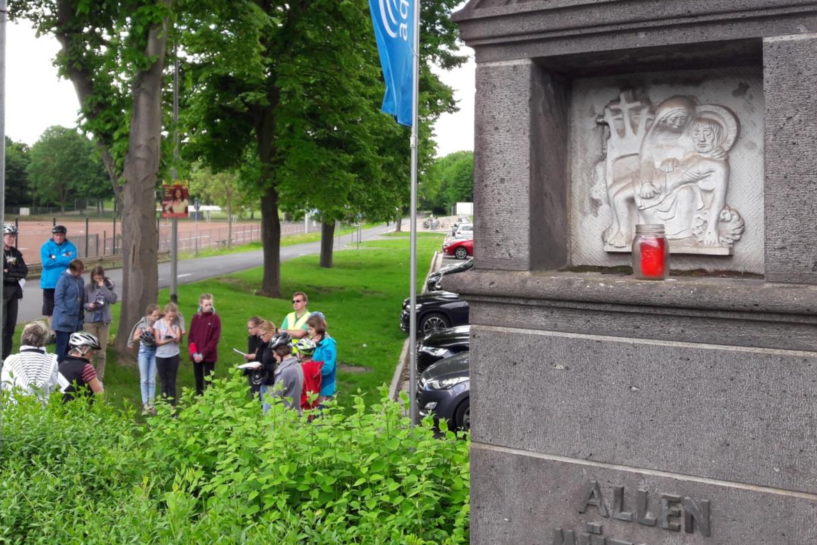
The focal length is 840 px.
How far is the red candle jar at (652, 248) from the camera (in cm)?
384.4
